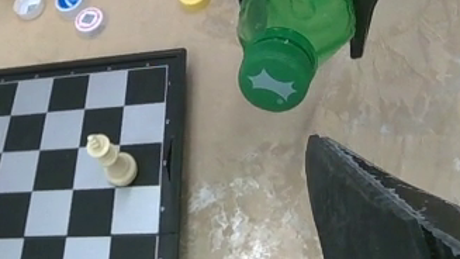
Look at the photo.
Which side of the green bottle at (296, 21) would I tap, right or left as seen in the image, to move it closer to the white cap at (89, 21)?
right
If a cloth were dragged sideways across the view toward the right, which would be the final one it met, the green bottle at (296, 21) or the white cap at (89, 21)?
the green bottle
